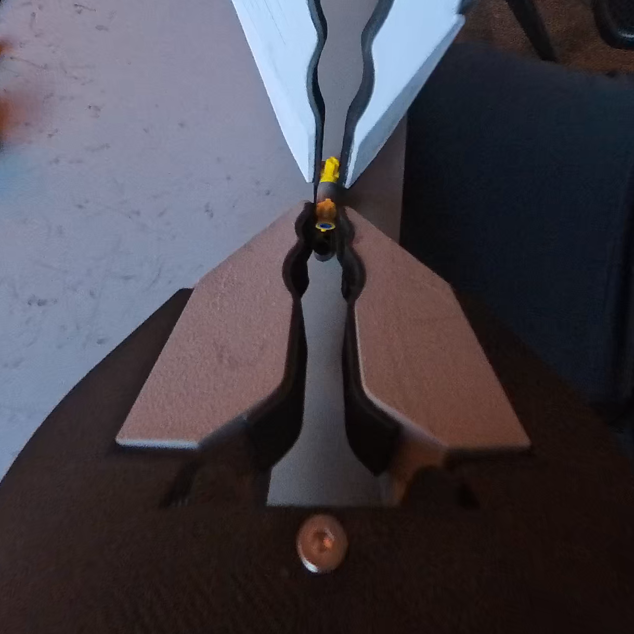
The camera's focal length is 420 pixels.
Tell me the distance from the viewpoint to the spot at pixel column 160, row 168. around 6.7 inches
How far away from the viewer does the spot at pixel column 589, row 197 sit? around 9.7 inches
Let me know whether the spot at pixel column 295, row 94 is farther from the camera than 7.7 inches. no
